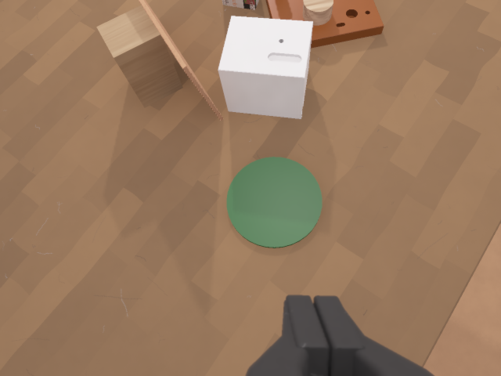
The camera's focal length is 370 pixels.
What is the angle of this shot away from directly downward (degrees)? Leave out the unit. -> 22
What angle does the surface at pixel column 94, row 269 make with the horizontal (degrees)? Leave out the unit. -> 0
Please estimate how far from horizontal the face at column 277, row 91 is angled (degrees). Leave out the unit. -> 90
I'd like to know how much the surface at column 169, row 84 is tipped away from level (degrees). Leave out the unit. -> 90
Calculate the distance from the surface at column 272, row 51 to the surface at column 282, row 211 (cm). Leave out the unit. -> 15
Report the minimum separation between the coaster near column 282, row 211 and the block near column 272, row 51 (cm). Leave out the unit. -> 5
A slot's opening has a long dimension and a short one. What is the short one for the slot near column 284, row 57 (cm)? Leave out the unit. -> 1
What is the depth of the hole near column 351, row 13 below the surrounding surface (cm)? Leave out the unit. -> 1
